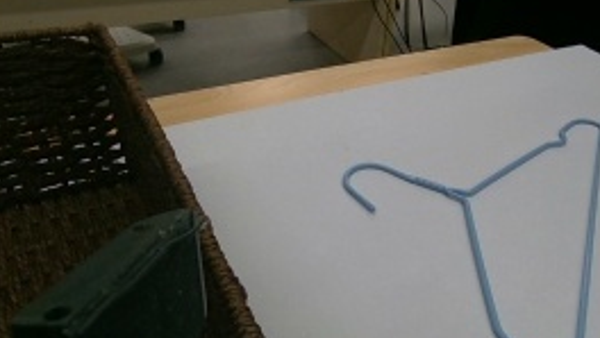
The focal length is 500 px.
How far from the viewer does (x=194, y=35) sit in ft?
7.109

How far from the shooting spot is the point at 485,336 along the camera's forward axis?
0.280 metres

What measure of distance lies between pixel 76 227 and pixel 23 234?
0.098 feet

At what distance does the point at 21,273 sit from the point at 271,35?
199.0 cm

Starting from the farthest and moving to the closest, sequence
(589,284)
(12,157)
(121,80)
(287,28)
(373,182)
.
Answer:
(287,28), (373,182), (12,157), (589,284), (121,80)

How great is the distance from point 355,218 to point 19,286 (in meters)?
0.216

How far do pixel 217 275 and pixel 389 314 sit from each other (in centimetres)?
15.9

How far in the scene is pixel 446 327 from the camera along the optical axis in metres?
0.287

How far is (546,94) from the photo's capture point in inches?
21.37

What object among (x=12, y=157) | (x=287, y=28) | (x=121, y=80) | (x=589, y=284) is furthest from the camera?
(x=287, y=28)

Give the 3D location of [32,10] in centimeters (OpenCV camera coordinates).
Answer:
(-64.0, -38.4, 131.9)

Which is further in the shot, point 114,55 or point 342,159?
point 342,159

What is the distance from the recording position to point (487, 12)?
1.446 metres

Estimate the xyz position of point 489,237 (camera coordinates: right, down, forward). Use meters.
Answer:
(0.142, 0.051, 0.351)

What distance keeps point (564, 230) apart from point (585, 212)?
3.6cm

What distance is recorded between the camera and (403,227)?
14.19 inches

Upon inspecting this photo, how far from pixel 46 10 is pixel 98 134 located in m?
1.134

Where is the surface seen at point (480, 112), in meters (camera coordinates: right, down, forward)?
(0.191, -0.061, 0.506)

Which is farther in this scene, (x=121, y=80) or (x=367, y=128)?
(x=367, y=128)

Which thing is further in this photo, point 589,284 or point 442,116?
point 442,116

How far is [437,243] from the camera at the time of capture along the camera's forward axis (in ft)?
1.134

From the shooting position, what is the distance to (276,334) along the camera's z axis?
0.286 metres

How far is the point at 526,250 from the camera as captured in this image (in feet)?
1.114
